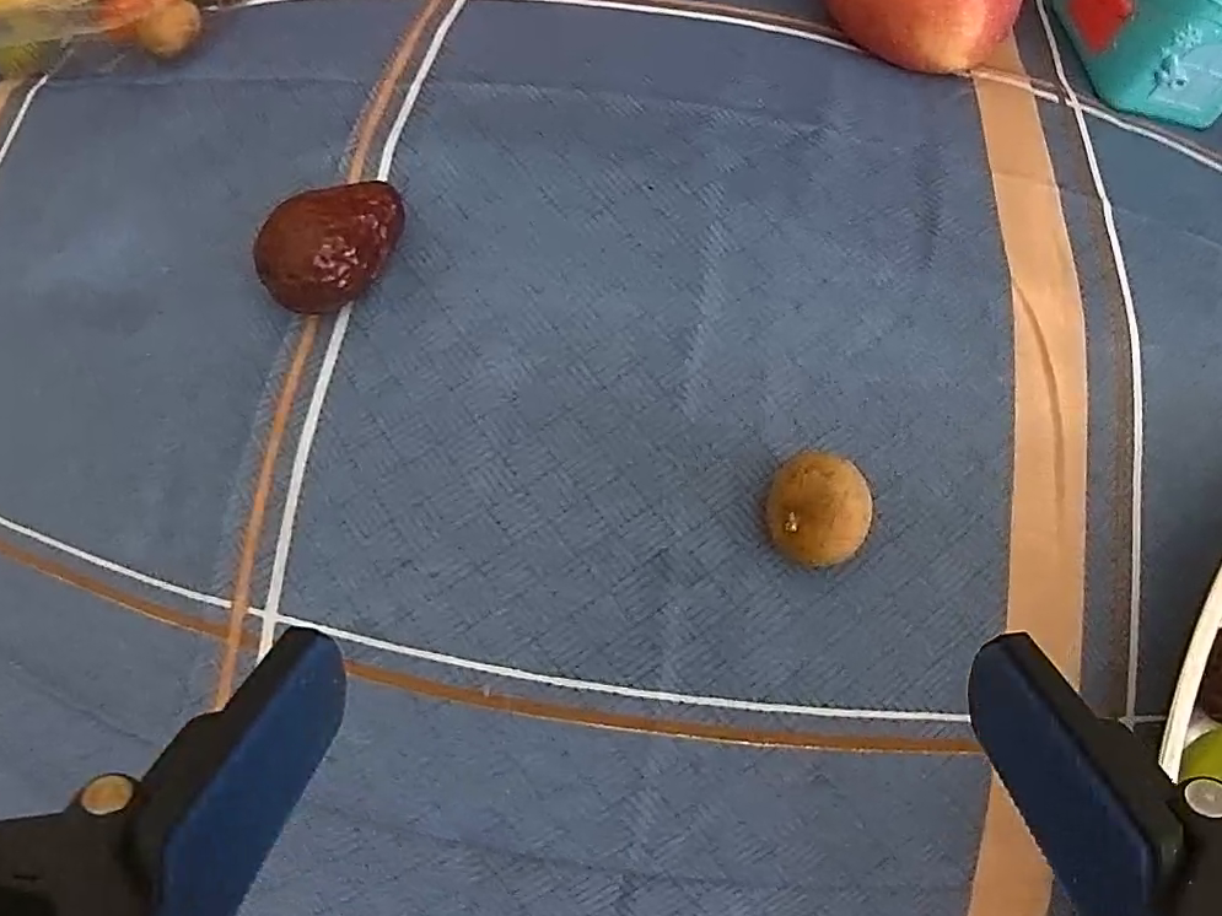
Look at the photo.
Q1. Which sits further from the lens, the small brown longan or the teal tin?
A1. the teal tin

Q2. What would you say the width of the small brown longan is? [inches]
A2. about 1.0 inches

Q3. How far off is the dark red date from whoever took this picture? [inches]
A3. about 7.3 inches

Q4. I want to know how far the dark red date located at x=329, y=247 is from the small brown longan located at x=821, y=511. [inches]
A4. about 5.6 inches

